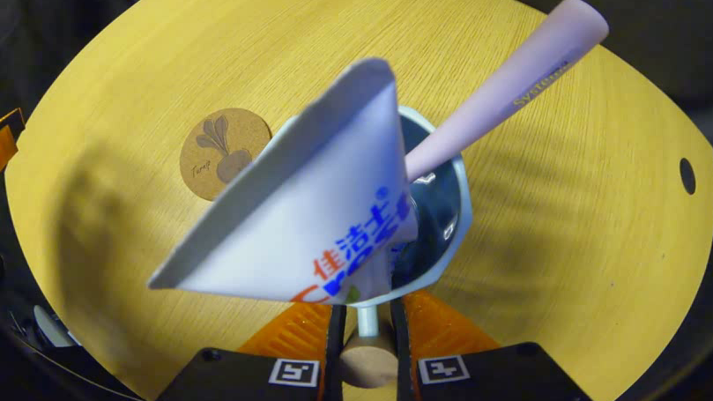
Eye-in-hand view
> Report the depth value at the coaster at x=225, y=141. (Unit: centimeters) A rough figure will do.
About 21 centimeters from the camera.
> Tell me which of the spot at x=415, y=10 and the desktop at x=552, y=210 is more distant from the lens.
The spot at x=415, y=10, it's more distant.
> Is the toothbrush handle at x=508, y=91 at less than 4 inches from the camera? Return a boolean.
True
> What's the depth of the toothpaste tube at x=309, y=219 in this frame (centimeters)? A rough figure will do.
5 centimeters from the camera.
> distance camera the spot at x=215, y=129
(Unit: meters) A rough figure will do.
About 0.21 meters.
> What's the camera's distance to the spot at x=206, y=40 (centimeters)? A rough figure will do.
It's roughly 25 centimeters from the lens.
